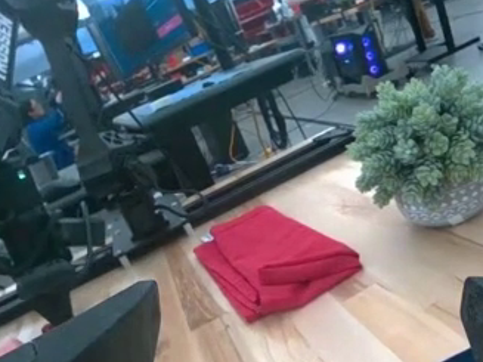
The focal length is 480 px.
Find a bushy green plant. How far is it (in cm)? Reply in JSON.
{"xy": [427, 147], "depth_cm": 40.1}
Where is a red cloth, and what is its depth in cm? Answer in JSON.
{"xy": [256, 248], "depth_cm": 58.0}
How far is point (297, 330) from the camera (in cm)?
41.8
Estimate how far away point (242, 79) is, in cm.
119.3
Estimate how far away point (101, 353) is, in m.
0.077
